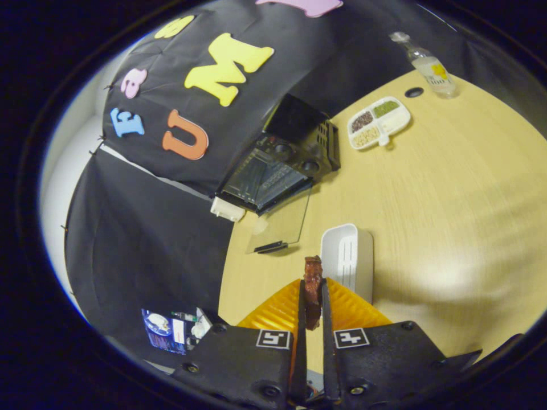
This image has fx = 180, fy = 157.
<question>Estimate how far point (298, 164) lies from the pale wooden table near (457, 188) in the physical scene. Measure in cm. Leave out the unit.</question>
<answer>30.7</answer>
<question>Say which is more distant from the camera: point (341, 193) or point (173, 181).</question>
<answer>point (173, 181)</answer>
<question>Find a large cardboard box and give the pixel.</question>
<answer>Large cardboard box not visible.</answer>
<question>Which of these is closer to the viewer: point (221, 98) or point (201, 184)?</question>
<answer>point (221, 98)</answer>
